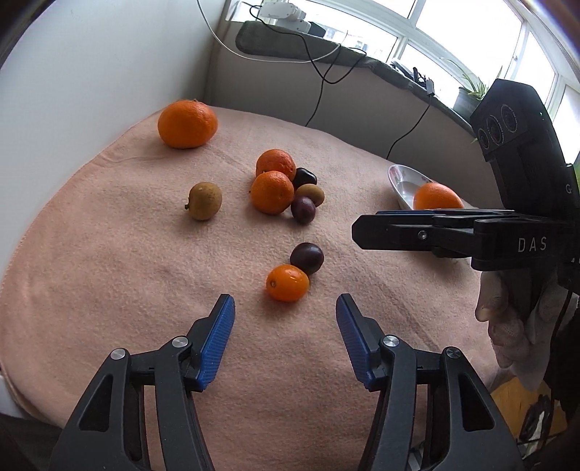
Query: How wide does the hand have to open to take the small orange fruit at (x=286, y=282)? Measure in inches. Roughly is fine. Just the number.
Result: 1
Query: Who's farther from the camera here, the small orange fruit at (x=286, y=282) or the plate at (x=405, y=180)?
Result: plate
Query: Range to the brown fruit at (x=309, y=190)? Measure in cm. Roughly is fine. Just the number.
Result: 21
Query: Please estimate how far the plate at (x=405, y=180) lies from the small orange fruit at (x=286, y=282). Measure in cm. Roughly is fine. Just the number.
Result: 28
